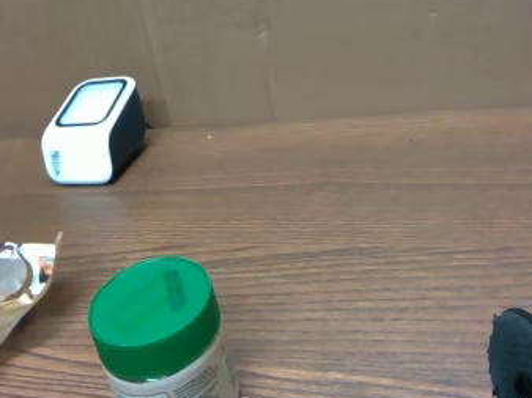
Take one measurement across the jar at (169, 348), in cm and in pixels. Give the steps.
Actual size ≈ 6.0 cm
Edges: (104, 367), (222, 334)
Size in pixels = √((222 − 104)² + (367 − 334)²) = 123 px
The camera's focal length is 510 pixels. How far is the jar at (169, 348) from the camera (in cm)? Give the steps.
Distance from the camera = focal length × actual size / size in pixels = 510 × 6.0 / 123 = 24.9 cm
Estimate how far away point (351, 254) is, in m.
0.398
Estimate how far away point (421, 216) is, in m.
0.427
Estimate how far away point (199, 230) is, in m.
0.465
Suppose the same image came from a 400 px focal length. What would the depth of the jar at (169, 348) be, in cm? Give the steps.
Distance from the camera = focal length × actual size / size in pixels = 400 × 6.0 / 123 = 19.5 cm
